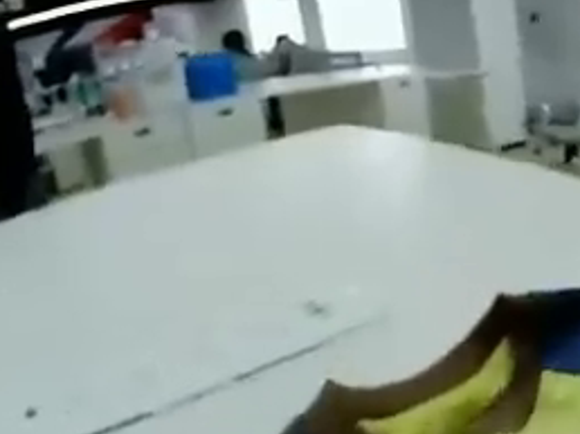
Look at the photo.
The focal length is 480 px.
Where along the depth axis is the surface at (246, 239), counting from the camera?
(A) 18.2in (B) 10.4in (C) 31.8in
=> A
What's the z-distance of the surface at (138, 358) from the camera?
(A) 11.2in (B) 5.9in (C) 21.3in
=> A
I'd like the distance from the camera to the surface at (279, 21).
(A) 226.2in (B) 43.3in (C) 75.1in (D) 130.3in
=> A
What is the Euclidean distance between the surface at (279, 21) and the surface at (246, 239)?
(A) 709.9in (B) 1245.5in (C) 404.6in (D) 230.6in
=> D
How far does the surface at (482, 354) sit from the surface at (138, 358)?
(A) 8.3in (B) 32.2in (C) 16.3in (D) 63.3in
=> A
